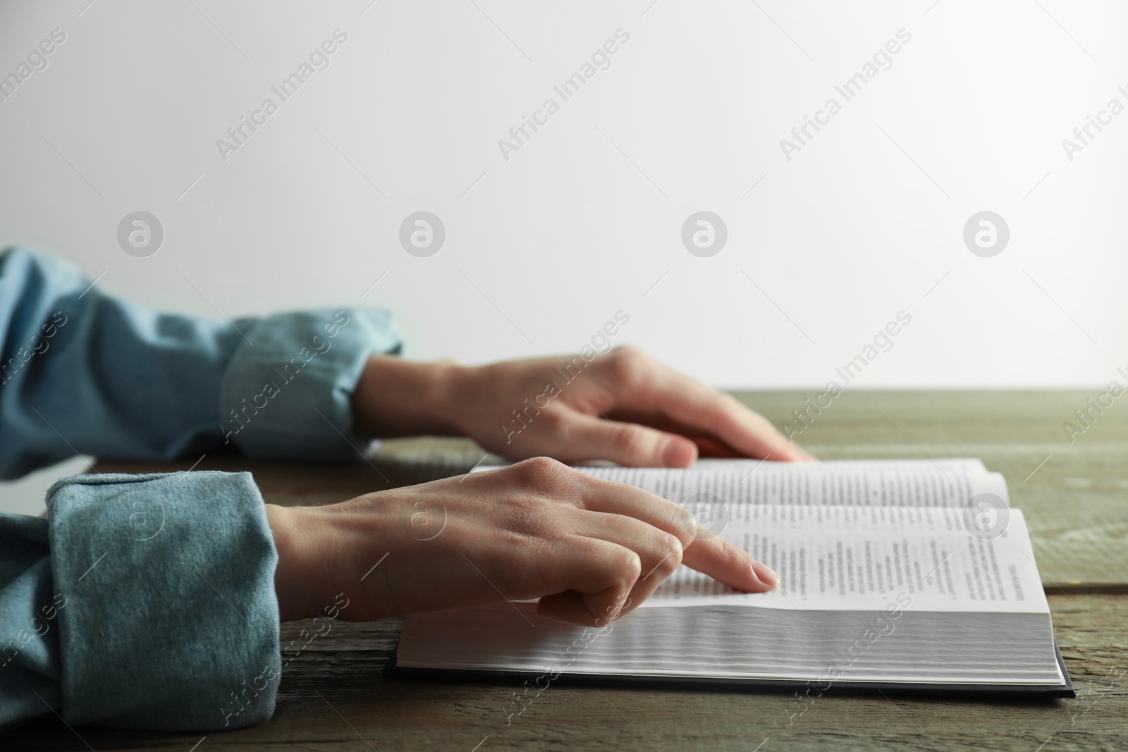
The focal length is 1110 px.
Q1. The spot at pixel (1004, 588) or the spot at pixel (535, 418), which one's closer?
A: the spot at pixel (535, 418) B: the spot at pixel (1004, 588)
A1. B: the spot at pixel (1004, 588)

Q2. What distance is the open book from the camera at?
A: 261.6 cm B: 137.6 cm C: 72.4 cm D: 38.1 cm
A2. D: 38.1 cm

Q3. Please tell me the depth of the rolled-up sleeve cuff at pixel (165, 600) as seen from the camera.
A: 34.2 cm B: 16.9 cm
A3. A: 34.2 cm

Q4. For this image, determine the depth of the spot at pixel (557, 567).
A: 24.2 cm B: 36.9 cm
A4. B: 36.9 cm

